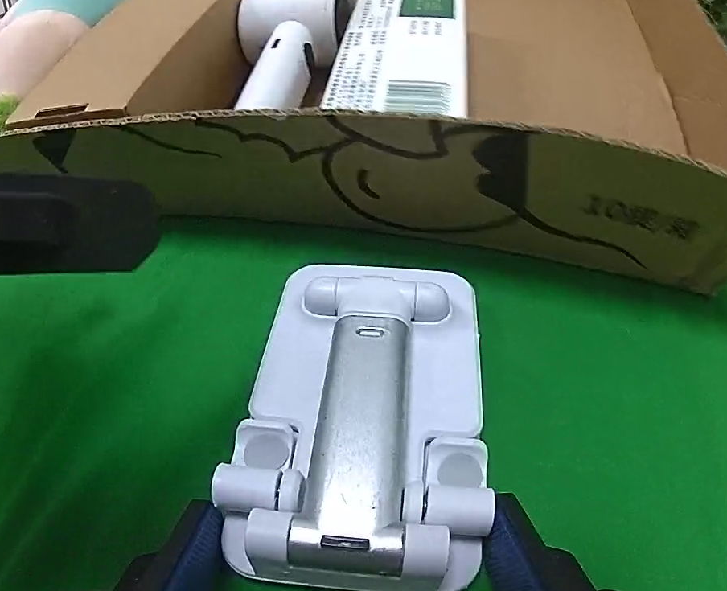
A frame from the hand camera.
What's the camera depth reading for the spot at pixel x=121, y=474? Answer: 0.138 metres
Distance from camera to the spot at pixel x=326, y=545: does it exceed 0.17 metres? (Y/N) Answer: N
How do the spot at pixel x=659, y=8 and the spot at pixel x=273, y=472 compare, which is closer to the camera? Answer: the spot at pixel x=273, y=472
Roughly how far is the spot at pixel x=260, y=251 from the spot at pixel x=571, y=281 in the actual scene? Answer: 0.131 metres
